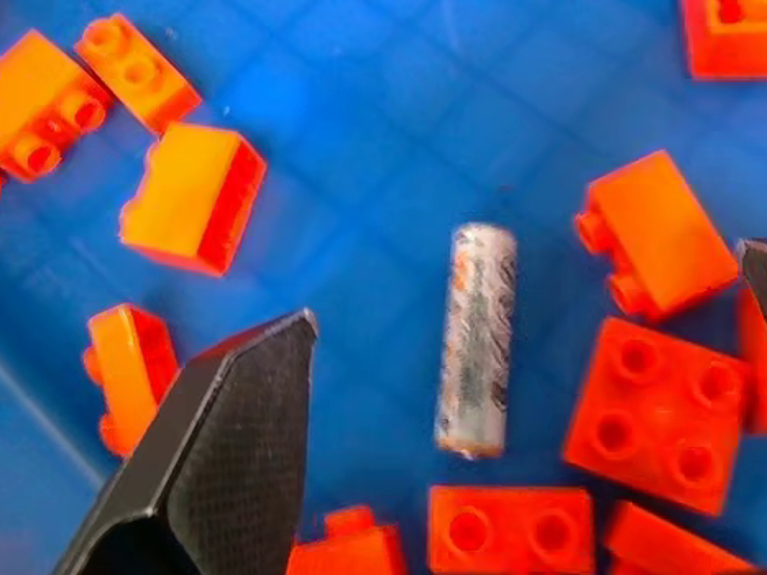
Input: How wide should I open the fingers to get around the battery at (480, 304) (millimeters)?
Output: It's about 13mm across.
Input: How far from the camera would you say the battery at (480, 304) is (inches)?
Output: Estimated at 5.3in.
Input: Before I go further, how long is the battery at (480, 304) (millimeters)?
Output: Roughly 48mm at its longest.
